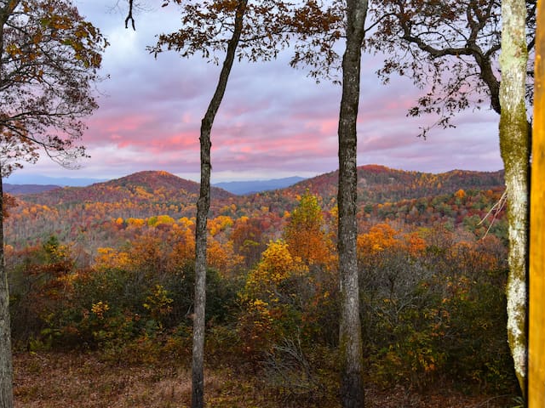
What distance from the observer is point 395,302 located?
912 centimetres

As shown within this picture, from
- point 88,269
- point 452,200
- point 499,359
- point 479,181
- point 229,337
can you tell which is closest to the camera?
point 499,359

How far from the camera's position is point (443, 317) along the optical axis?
823cm

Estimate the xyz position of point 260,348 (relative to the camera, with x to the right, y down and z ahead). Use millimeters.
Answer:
(-362, 4283, 10658)

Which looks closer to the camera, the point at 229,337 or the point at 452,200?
the point at 229,337

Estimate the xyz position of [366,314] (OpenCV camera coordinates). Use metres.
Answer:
(2.42, 2.84, 9.28)

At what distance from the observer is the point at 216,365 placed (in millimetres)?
11205

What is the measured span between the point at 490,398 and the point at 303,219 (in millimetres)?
33606

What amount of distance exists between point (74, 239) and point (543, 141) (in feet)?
257

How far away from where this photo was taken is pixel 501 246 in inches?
702

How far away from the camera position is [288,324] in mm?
10583

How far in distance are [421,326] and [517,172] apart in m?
7.61

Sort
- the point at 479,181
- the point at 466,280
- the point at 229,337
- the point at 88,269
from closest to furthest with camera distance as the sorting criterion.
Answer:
the point at 466,280 < the point at 229,337 < the point at 88,269 < the point at 479,181

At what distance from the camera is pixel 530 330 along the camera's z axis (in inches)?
47.5

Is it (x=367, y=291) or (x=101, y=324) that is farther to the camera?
(x=101, y=324)

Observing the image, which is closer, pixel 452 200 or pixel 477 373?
pixel 477 373

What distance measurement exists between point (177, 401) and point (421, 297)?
6.53 m

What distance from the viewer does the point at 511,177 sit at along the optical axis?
169cm

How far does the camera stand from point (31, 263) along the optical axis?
589 inches

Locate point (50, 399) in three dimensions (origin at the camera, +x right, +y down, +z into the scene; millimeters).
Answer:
(-5584, 4923, 9135)

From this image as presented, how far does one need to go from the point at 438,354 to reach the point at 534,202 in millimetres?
7324

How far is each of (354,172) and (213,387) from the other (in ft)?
22.4

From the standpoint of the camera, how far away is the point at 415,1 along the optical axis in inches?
276
